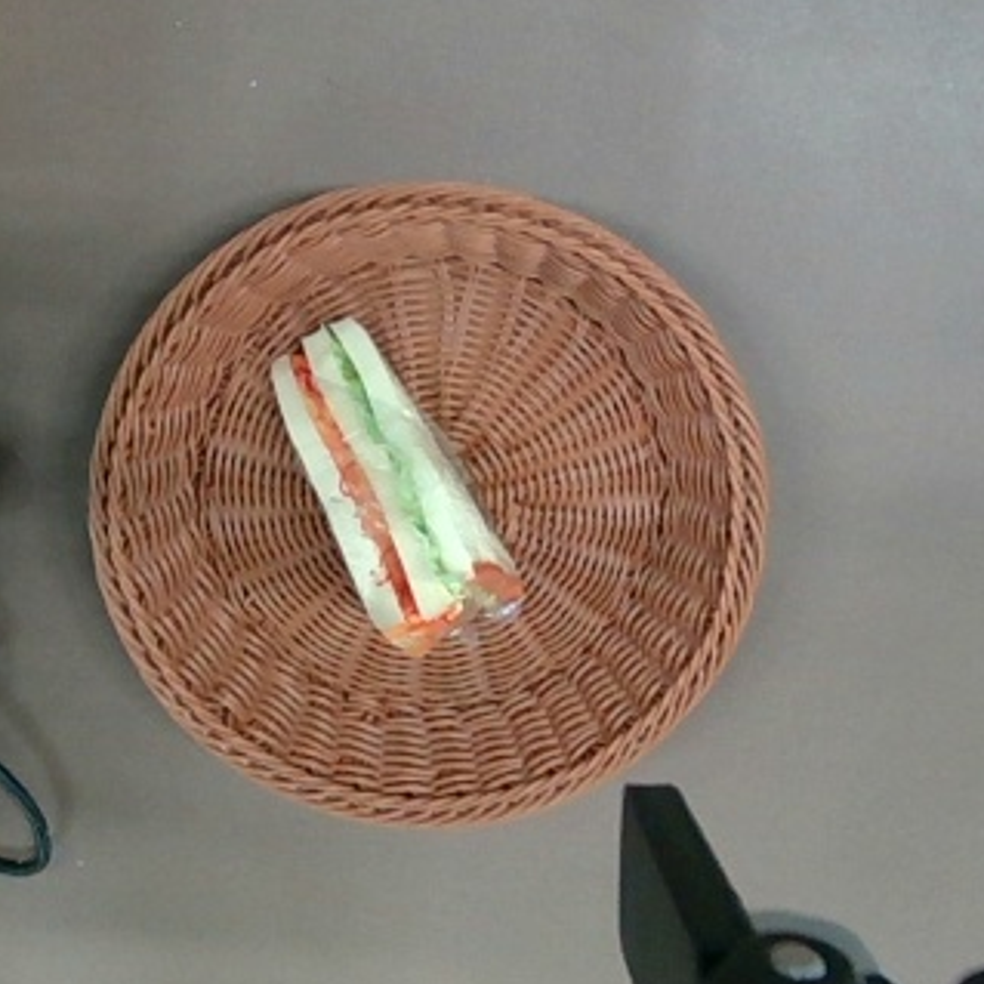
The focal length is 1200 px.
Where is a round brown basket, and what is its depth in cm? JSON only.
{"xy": [581, 387], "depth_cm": 54.9}
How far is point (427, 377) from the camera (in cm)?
55.0
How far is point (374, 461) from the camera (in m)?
0.491
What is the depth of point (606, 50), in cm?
53.8
